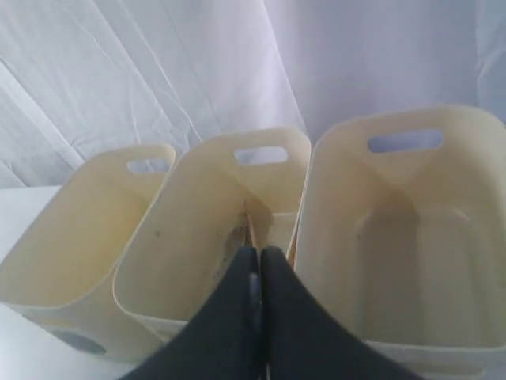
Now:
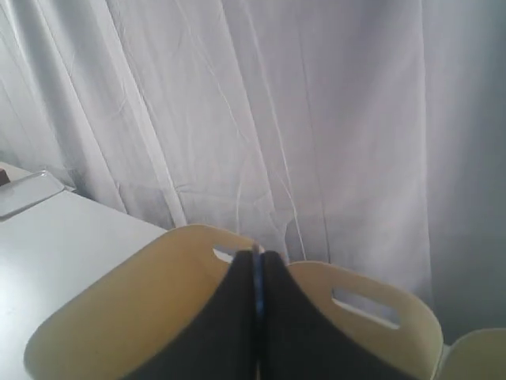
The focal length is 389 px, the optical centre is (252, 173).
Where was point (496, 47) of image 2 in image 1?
out of view
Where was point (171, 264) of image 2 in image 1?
[93, 193]
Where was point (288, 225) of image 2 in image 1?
[188, 134]
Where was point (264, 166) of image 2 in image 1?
[148, 87]
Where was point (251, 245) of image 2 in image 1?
[159, 148]
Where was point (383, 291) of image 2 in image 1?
[268, 136]
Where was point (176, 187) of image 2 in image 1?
[71, 141]
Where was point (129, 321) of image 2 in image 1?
[74, 251]
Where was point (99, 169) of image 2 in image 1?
out of view
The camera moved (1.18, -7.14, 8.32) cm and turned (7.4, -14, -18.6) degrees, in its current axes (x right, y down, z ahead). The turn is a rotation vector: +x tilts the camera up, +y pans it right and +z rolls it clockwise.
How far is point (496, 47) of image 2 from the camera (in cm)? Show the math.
In image 1: out of view, so can't triangulate
Depth ≈ 36.1 cm
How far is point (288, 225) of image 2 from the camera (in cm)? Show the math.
In image 1: (188, 134)
Lens distortion: small
Without the rotation = (188, 134) rotated by (-7.4, 14, 18.6) degrees = (290, 181)
Parallax in y = 181 − 225 = -44 px
Pixels from centre = 181 − 173 = 8 px
Depth = (focal length × move down − pixels from centre × move ahead) ÷ parallax = (389 × (-7.14) − 8 × 8.32) ÷ (-44) = (-2777.46 − 66.56) ÷ (-44) = -2844.02 ÷ (-44) = 64.6 cm
